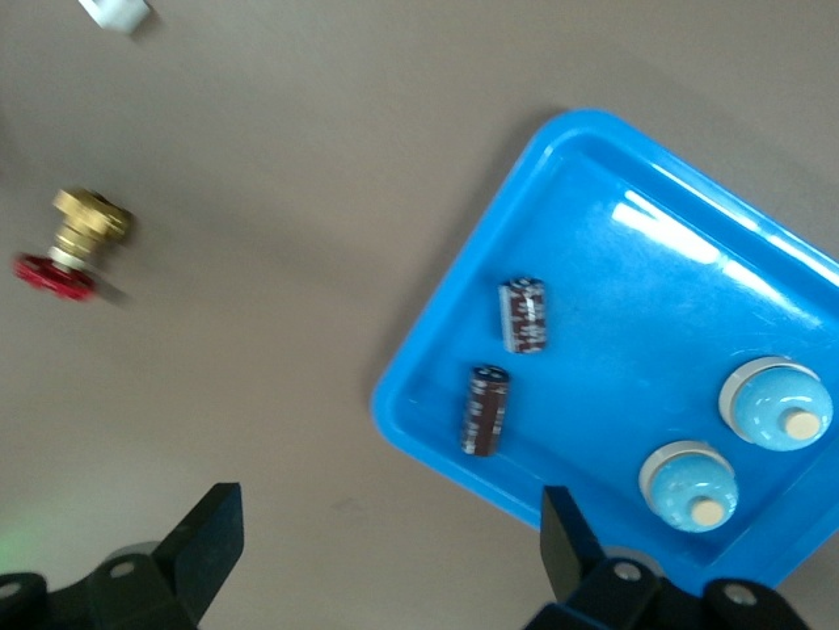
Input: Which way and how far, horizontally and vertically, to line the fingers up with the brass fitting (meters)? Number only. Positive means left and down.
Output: [0.221, -0.114]
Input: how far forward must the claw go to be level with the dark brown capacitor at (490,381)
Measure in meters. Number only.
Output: 0.191
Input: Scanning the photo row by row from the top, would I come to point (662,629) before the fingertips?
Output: no
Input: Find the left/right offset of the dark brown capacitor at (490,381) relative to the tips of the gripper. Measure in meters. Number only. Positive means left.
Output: -0.057
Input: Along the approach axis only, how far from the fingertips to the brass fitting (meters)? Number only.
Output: 0.199
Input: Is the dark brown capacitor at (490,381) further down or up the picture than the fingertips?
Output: up
